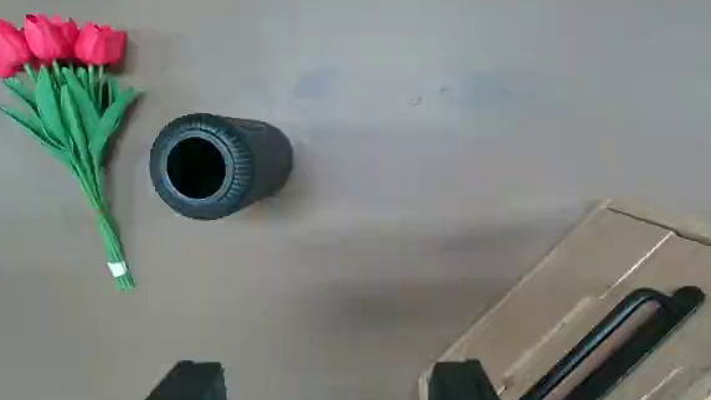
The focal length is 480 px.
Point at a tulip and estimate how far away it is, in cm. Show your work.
Location: (101, 42)
Edges: (93, 64), (106, 26)
Size in the image = √((106 − 93)² + (64 − 26)²) = 40 px
Physical size ≈ 4.5 cm
Depth = focal length × physical size / size in the image = 480 × 4.5 / 40 = 54.0 cm
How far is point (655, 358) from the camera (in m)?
0.345
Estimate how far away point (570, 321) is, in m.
0.466
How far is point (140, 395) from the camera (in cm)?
67.3
